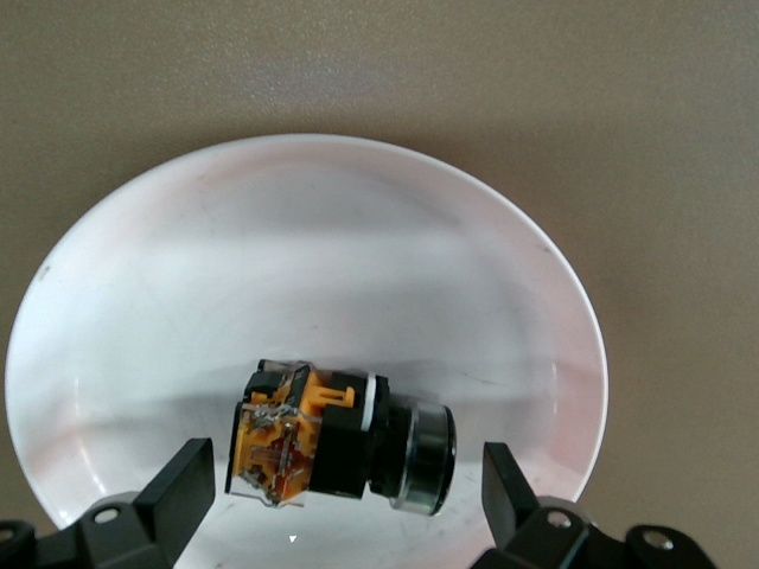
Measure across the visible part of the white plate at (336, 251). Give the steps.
Real size ≈ 17.4 cm
Edge pixels: (8, 352), (603, 352)
Size in pixels = 603 − 8 = 595 px
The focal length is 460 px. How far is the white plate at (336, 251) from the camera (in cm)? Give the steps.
Distance = focal length × real size / size in pixels = 460 × 17.4 / 595 = 13.5 cm
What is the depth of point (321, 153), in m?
0.122
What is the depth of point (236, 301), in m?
0.145
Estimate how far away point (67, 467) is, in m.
0.150
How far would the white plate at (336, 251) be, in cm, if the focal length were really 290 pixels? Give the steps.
Distance = focal length × real size / size in pixels = 290 × 17.4 / 595 = 8.5 cm
